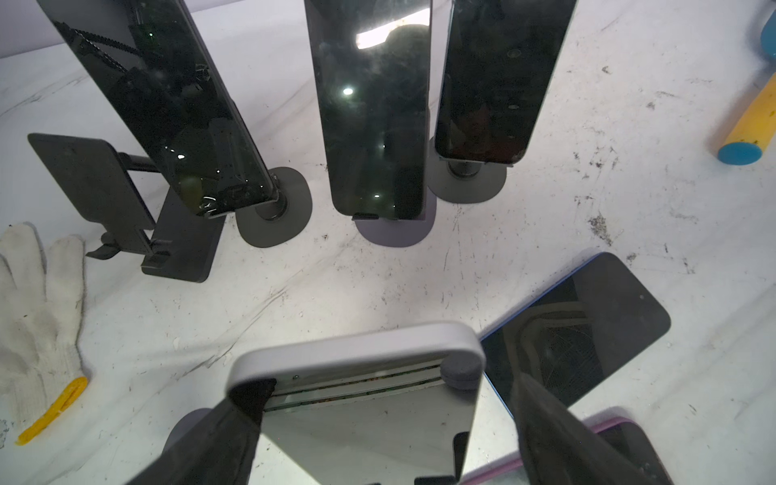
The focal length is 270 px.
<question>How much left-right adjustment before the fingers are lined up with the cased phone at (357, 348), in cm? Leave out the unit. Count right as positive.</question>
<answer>-0.7</answer>
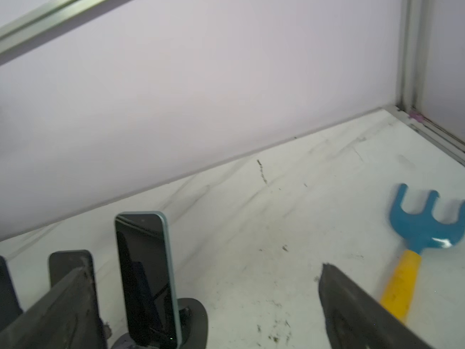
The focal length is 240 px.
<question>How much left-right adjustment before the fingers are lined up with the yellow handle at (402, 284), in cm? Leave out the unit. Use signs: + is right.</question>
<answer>+21.9</answer>
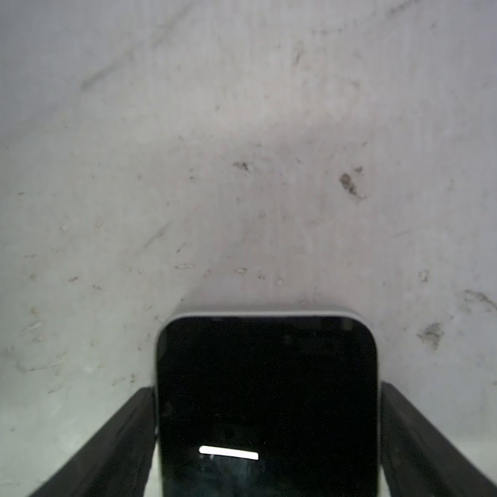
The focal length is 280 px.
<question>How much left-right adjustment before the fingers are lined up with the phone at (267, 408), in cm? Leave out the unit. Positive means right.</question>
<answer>+0.1</answer>
